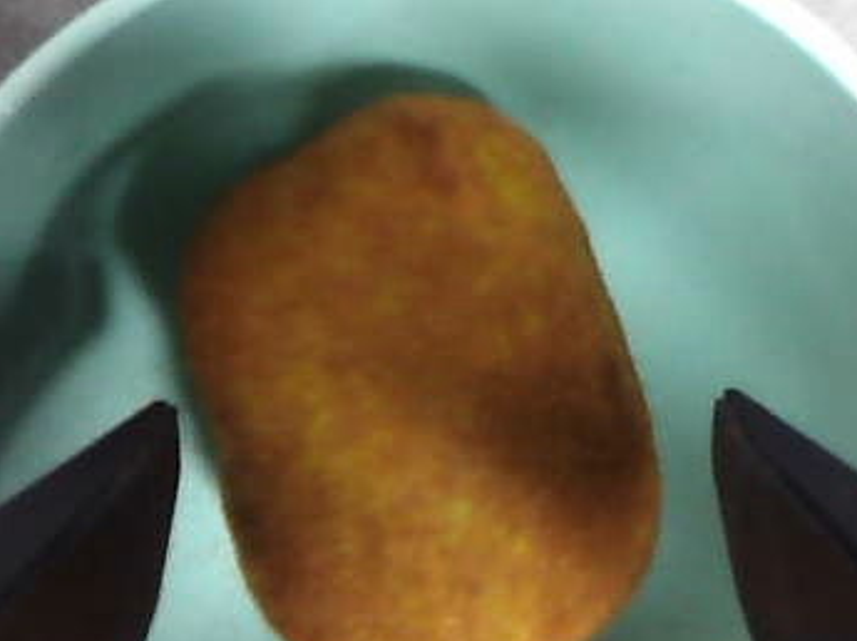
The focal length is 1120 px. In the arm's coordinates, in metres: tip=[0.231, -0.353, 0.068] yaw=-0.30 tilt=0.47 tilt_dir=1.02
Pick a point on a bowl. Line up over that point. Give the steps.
Bowl: pixel (788, 242)
Going straight down, the gripper lands at: (460, 429)
Gap right in the image ~ 0.044 m
Gap up in the image ~ 0.021 m
Image right, in the arm's axes = (cos(yaw), sin(yaw)) = (cos(-0.30), sin(-0.30)) = (0.955, -0.296)
Image up, in the arm's axes = (-sin(yaw), cos(yaw)) = (0.296, 0.955)
Move = gap right * image right + gap up * image up = 0.044 * (0.955, -0.296) + 0.021 * (0.296, 0.955) = (0.048, 0.007) m
Target = tip + move = (0.231, -0.353) + (0.048, 0.007) = (0.279, -0.346) m
Distance to move = sqrt(0.048**2 + 0.007**2) = 0.049 m
Lined up before moving (within 0.02 m)? 0.049 >= 0.02, so no
